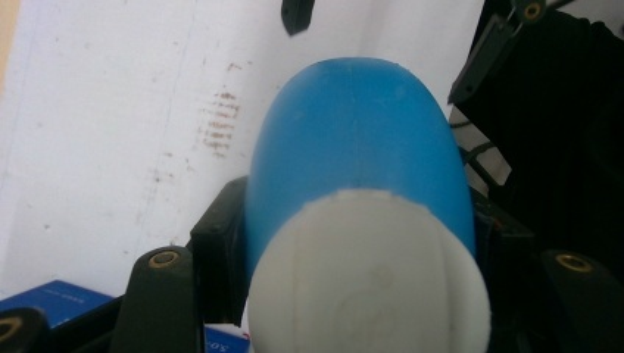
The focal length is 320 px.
quick check: the white cap seen at (368,277) or pixel (383,41) closer to cam? Use a full sentence. Answer: Of the white cap seen at (368,277) and pixel (383,41), nearest the camera position is the white cap seen at (368,277).
From this vantage point, how far off is pixel (300,25) (centimeters)? Use a full sentence. Answer: Along the camera's viewing axis, pixel (300,25) is 18.0 cm out.
the depth at pixel (36,290) (centimeters)? Use a full sentence. Answer: Pixel (36,290) appears at a camera distance of 34.7 cm.
How distant is the white cap seen at (368,277) from pixel (36,290) (centimeters)? Use a full sentence. Answer: In the real scene, pixel (36,290) and the white cap seen at (368,277) are separated by 44.1 cm, point to point.
Length of the straight line joining pixel (40,63) and pixel (19,127) (centimeters)? Use a full sentence. Answer: Taking depth into account, pixel (40,63) and pixel (19,127) are 7.8 cm apart.
how far away is pixel (158,38) from the camera in this shot
[centimeters] Use a full sentence. Answer: Looking through the camera, pixel (158,38) is about 35.7 cm away.
I want to know how far pixel (47,262) is from the camera. [centimeters] Use a full sentence. Answer: Measured from the camera, pixel (47,262) is 37.7 cm away.
